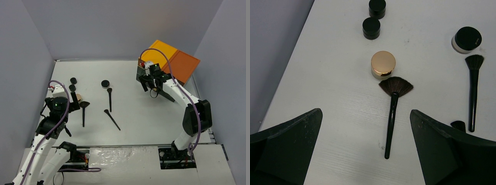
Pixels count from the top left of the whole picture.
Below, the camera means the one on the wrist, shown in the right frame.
- Calculate the distance from the black fan brush at (393, 108) to the larger black jar at (467, 38). Report lengths in millimeters. Format: JSON
- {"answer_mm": 252}
- Calculate the distance from the tan round compact at (383, 64) to pixel (397, 87). Report lengths in millimeters. Format: JSON
- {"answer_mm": 65}
- Calculate the distance from pixel (462, 178) to pixel (307, 92). Report lengths in millimeters. Format: JSON
- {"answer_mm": 357}
- Calculate the distance from pixel (302, 76) to pixel (350, 129). Report lengths in millimeters. Format: JSON
- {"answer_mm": 180}
